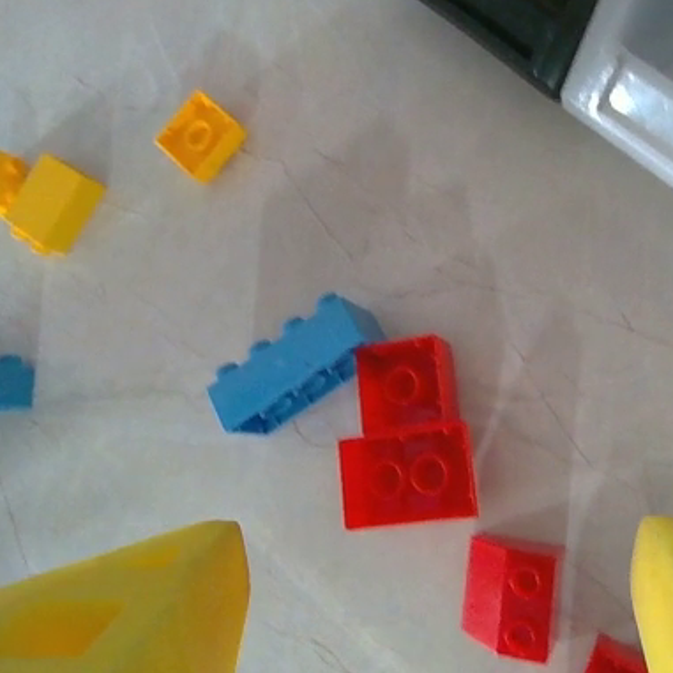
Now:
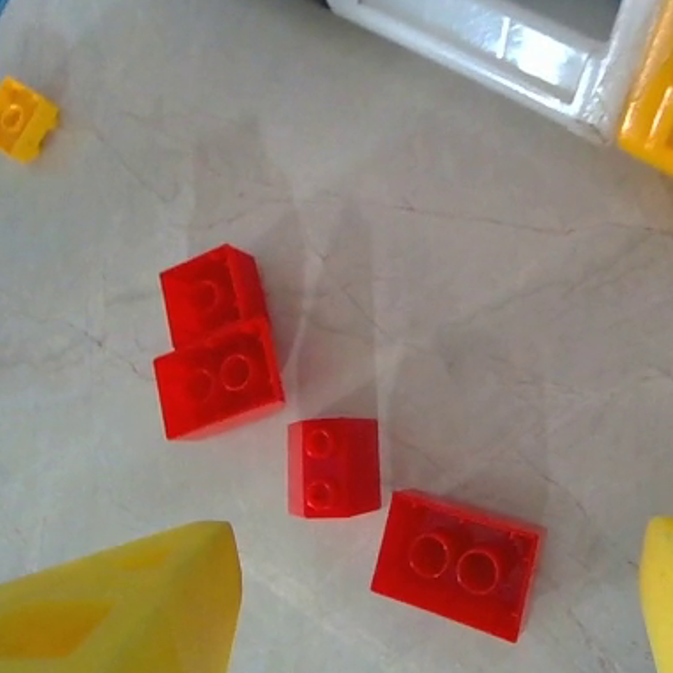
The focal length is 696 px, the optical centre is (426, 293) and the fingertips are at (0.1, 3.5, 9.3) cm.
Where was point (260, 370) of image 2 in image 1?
[457, 478]
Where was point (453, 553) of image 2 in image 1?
out of view
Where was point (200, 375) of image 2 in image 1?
[388, 468]
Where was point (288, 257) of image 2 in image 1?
[484, 349]
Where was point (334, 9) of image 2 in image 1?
[566, 106]
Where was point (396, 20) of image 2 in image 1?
[638, 136]
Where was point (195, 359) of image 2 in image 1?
[384, 450]
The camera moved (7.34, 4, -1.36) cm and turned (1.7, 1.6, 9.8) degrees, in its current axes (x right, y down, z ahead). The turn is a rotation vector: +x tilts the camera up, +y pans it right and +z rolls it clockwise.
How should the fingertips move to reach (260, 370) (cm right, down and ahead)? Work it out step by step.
Same point in image 1: (457, 478)
Lens distortion: small
Without the rotation = (457, 478) rotated by (-1.7, -1.6, -9.8) degrees = (471, 494)
Disparity in x = 471 − 260 = 211 px
Pixels from centre = 471 − 426 = 45 px
Depth = (focal length × move right − pixels from centre × move ahead) / disparity = (696 × 7.34 − 45 × (-1.36)) / 211 = (5108.64 − (-61.2)) / 211 = 5169.84 / 211 = 24.5 cm
Right of the camera = (x − centre x) × depth / focal length = (260 − 426) × 24.5 / 696 = -5.8 cm
Down from the camera = (y − centre y) × depth / focal length = (370 − 293) × 24.5 / 696 = 2.7 cm
From the fingertips = (right, down, depth) − fingertips = (-5.8, 2.7, 24.5) − (0.1, 3.5, 9.3) = (-5.9, -0.8, 15.2) cm
Between the fingers? no
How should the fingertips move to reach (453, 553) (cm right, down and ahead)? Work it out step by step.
Same point in image 1: out of view, so can't triangulate
Estimated depth ≈ 21.2 cm
Right of the camera = (x − centre x) × depth / focal length = (453 − 426) × 21.2 / 696 = 0.8 cm
Down from the camera = (y − centre y) × depth / focal length = (553 − 293) × 21.2 / 696 = 7.9 cm
From the fingertips = (right, down, depth) − fingertips = (0.8, 7.9, 21.2) − (0.1, 3.5, 9.3) = (0.7, 4.4, 11.9) cm
Between the fingers? no
